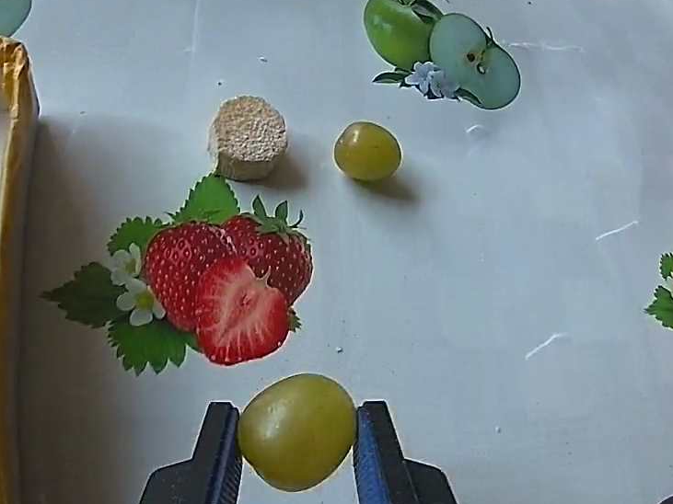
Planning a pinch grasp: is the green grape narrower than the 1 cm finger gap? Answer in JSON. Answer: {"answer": false}
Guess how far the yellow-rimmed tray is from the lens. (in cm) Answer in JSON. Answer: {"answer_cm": 14.8}
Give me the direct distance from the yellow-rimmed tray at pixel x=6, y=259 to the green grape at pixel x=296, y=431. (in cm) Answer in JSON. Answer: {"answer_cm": 9.9}
